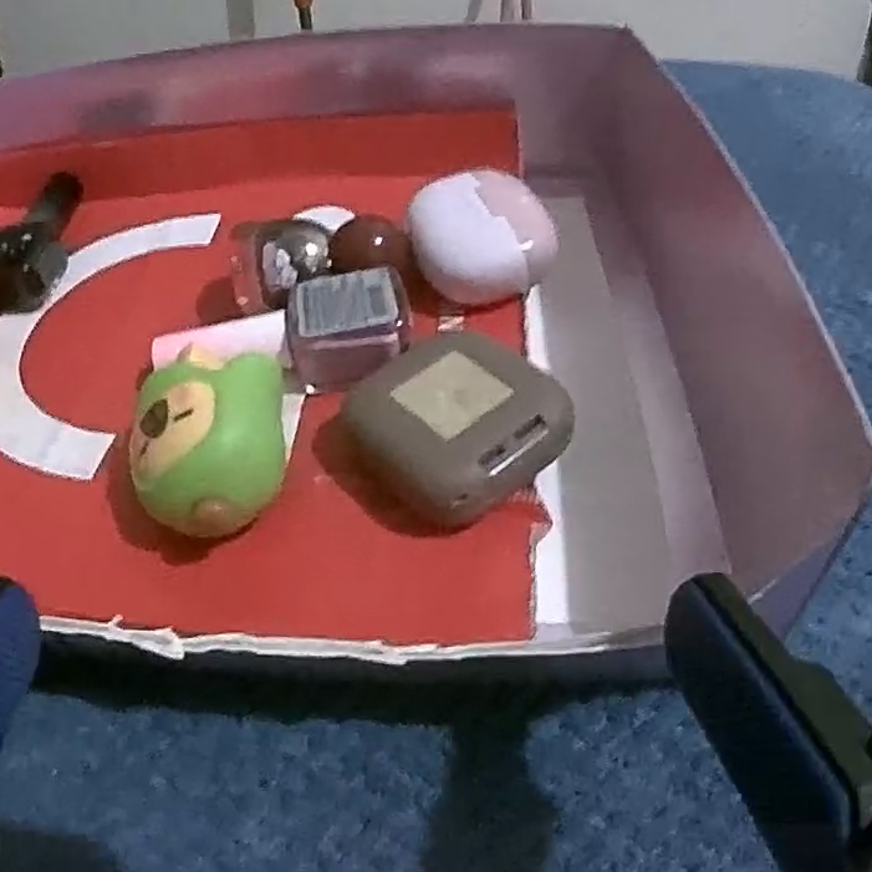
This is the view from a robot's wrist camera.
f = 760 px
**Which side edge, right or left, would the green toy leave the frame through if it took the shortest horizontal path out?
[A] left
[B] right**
[A]

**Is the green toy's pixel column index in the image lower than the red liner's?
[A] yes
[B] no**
[A]

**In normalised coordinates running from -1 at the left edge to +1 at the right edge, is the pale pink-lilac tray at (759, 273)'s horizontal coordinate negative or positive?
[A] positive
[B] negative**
[A]

